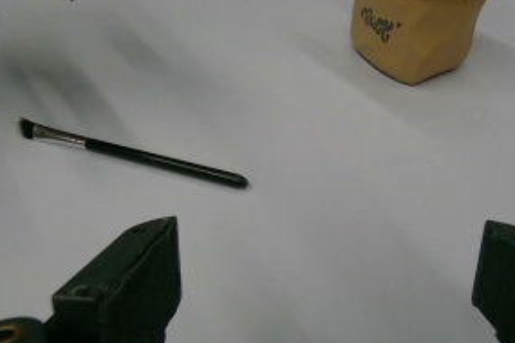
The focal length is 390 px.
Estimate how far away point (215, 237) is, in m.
0.195
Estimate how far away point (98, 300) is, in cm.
6.2
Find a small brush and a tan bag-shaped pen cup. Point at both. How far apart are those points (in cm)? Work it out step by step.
Small brush: at (35, 132), depth ≈ 25.0 cm
Tan bag-shaped pen cup: at (412, 27), depth ≈ 23.7 cm
Gap across the image ≈ 24.5 cm
Depth gap = 25.0 - 23.7 = 1.3 cm
Distance = √(gap across the image² + depth gap²) = √(24.5² + 1.3²) = 24.5 cm
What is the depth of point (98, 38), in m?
0.328
